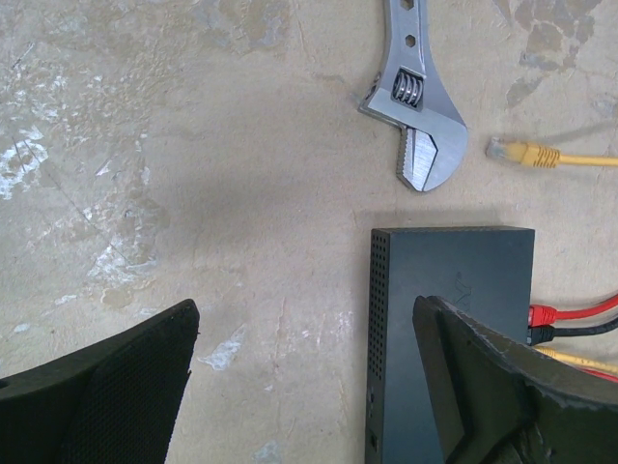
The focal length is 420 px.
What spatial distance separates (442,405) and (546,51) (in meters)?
0.256

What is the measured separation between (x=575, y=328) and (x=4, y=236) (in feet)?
1.158

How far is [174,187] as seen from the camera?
216 mm

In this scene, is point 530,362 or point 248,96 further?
point 248,96

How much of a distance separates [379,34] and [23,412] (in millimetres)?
237

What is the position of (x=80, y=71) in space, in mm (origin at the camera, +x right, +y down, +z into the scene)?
(-106, -75, 199)

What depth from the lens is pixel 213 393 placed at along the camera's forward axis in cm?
23.3

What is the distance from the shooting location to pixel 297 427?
249mm

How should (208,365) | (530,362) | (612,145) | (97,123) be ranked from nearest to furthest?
1. (530,362)
2. (97,123)
3. (208,365)
4. (612,145)

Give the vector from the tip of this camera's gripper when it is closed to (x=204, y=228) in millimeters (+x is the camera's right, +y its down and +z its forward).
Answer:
(-56, -27, 74)

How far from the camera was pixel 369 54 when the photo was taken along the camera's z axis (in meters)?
0.235

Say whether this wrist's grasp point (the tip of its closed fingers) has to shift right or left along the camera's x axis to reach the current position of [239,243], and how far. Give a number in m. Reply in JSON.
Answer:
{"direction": "left", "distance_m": 0.039}

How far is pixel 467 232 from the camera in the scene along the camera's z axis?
0.776 feet

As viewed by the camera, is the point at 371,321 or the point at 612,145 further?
the point at 612,145

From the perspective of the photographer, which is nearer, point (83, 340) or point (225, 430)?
point (83, 340)

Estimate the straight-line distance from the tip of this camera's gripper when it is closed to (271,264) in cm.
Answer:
8.8

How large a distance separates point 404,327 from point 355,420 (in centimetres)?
7.5

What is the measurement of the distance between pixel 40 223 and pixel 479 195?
24.7 cm

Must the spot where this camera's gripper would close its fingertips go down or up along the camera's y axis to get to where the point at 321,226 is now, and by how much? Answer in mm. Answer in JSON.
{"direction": "up", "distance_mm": 29}

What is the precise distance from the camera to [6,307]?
0.202 meters

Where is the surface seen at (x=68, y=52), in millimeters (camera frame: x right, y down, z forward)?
(-110, -82, 197)

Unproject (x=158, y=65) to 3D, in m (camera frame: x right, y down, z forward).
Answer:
(-0.073, -0.081, 0.208)

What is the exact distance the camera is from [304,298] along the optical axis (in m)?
0.241

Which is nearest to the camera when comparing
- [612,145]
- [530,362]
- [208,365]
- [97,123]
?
[530,362]

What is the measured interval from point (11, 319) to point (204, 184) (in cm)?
11.0

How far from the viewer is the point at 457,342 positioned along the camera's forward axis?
10.6 centimetres

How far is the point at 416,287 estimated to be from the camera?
23.1 cm
